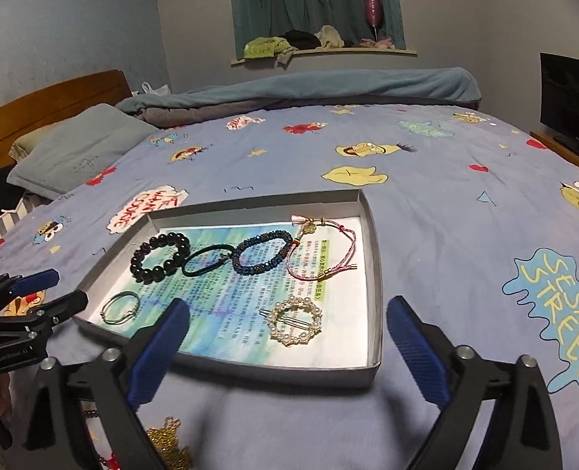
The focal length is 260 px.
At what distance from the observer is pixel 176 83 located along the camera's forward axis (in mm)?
1988

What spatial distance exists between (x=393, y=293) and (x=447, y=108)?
0.979 m

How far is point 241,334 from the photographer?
0.181 metres

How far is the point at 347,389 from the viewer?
13.0 cm

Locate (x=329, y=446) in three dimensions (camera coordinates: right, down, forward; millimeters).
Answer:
(22, 115, 102)

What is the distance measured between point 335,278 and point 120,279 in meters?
0.254

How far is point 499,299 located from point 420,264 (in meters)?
0.082

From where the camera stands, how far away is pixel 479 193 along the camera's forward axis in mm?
281

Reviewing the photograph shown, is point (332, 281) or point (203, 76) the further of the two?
point (203, 76)

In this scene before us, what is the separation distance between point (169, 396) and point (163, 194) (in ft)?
1.280

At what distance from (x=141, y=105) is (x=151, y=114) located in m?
0.125

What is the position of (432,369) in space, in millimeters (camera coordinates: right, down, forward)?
(47, 45, 66)

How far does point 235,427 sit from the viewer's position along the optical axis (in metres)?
0.119

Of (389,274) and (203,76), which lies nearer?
(389,274)

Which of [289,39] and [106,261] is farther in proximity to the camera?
[289,39]

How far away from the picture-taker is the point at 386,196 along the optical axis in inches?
12.11

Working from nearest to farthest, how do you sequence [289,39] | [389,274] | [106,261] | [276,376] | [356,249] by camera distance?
[276,376], [389,274], [356,249], [106,261], [289,39]

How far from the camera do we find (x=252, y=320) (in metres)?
0.192

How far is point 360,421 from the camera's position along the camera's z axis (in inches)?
4.40

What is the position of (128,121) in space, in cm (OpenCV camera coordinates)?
(-79.3, -55.8, 98.8)

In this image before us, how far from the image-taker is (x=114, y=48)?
1.167m

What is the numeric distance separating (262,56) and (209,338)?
2.239 metres

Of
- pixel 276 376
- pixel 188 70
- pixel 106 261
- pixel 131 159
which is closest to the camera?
pixel 276 376
